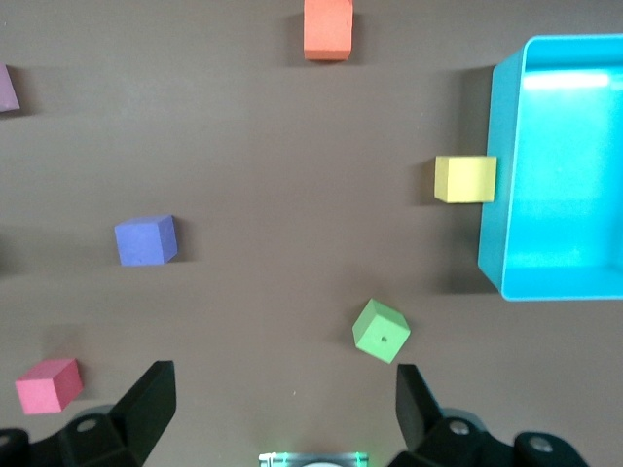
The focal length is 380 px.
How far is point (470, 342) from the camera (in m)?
0.622
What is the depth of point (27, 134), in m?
0.552
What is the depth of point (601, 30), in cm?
51.1
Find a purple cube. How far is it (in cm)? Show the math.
Pixel: (146, 238)
Endpoints: (118, 245), (175, 237)
Size in pixels = √((175 − 118)² + (245 − 237)²) = 58 px
Real size ≈ 8.0 cm
Depth = focal length × real size / size in pixels = 380 × 8.0 / 58 = 52.4 cm
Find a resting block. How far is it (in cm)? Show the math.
Pixel: (382, 331)
Endpoints: (357, 319), (403, 343)
Size in pixels = √((403 − 357)² + (343 − 319)²) = 52 px
Real size ≈ 7.9 cm
Depth = focal length × real size / size in pixels = 380 × 7.9 / 52 = 57.7 cm
